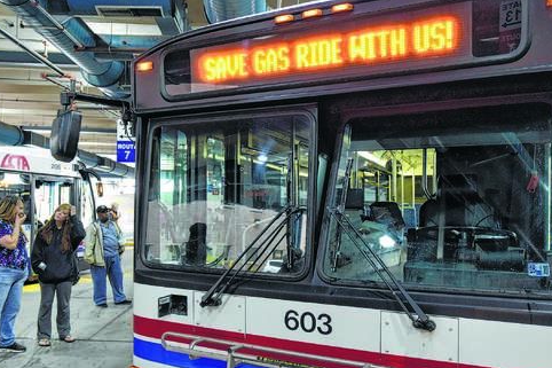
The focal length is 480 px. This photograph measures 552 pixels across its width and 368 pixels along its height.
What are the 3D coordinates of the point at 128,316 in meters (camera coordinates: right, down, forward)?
(-2.43, 2.19, 7.71)

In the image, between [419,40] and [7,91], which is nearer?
[419,40]

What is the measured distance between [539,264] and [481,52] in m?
0.94

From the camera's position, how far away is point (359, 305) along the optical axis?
7.08 ft

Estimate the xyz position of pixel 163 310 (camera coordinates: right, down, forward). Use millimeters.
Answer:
(-642, 717, 2665)

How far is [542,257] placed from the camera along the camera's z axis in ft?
6.70

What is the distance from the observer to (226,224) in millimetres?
2670

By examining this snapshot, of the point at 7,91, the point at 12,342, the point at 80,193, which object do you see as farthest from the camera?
the point at 7,91

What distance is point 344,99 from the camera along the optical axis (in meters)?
2.40

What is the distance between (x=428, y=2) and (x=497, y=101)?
537 mm

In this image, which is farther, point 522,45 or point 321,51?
point 321,51

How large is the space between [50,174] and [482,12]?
37.1 feet

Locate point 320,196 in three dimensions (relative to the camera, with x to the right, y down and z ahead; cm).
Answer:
(22, 6, 239)

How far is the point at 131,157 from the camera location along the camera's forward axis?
11.2 m

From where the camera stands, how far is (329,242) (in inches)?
92.6

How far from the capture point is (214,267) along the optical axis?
2.62 metres

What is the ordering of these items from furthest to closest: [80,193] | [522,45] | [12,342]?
[80,193] > [12,342] > [522,45]

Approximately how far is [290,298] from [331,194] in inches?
21.8

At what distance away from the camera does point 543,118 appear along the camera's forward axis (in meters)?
2.09

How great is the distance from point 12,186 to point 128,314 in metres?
4.87

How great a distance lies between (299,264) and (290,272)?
6cm

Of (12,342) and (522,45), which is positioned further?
(12,342)

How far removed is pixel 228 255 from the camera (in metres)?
2.61
